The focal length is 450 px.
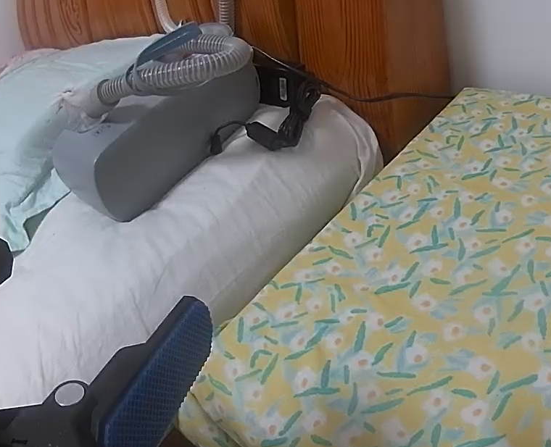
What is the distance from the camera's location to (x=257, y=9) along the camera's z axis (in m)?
0.529

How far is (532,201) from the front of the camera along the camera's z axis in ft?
1.212

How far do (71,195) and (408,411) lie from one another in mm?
470

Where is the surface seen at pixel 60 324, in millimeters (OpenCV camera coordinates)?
(-200, 93, 367)

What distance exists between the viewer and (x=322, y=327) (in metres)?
0.350

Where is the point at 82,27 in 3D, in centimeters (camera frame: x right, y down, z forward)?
(-50.7, -45.1, 96.2)

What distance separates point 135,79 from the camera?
375 millimetres

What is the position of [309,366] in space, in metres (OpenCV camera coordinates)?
(0.022, 0.108, 0.327)

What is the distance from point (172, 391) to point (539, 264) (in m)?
0.324

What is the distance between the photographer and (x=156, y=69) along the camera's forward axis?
371 mm

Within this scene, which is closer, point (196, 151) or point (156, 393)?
point (156, 393)

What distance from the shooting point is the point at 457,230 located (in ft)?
1.241

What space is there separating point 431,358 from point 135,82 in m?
0.334

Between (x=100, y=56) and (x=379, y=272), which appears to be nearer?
(x=379, y=272)

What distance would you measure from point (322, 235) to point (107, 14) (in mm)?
727

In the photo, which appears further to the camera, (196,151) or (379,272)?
(196,151)

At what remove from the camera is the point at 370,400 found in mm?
290

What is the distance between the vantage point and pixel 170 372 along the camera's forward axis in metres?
0.098

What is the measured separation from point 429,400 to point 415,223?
180 millimetres

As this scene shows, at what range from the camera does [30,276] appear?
0.441m

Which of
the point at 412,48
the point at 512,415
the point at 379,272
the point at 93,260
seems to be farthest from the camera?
the point at 412,48

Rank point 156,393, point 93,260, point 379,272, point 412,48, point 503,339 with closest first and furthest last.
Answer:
point 156,393 → point 503,339 → point 379,272 → point 93,260 → point 412,48

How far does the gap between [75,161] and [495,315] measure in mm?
427
